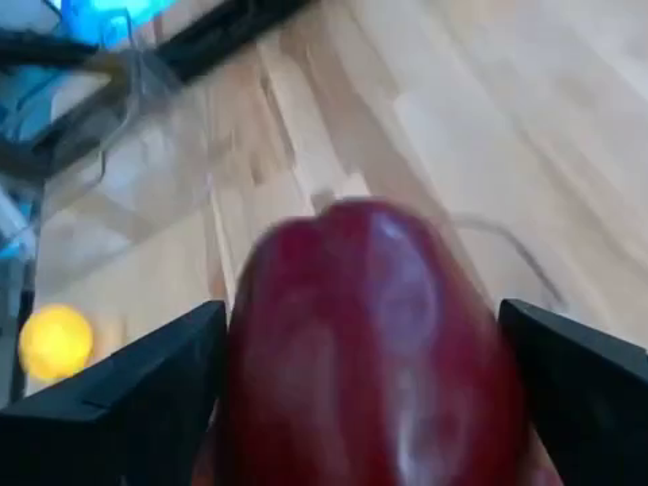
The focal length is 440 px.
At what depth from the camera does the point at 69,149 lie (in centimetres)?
54.0

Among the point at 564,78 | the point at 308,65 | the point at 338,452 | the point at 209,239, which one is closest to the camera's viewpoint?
the point at 338,452

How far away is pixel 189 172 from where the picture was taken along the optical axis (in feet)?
1.401

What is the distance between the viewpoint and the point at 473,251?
10.72 inches

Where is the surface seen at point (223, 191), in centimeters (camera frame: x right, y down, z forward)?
(-9.0, -4.6, 39.5)

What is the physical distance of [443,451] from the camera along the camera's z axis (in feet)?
0.239

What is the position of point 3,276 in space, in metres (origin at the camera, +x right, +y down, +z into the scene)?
(-0.351, 0.036, 0.480)

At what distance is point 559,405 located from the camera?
83 millimetres

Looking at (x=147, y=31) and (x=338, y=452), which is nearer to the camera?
(x=338, y=452)

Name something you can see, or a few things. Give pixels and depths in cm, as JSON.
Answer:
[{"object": "dark red fruit", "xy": [369, 351], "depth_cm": 7.9}]

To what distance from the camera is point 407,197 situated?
308 mm

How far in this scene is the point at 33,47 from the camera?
424 mm

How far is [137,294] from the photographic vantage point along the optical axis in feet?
1.277

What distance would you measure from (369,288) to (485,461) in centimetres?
3.6

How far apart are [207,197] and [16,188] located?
267 millimetres

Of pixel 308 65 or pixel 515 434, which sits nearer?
pixel 515 434

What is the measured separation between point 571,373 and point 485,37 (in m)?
0.324

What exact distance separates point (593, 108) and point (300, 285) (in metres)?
0.271
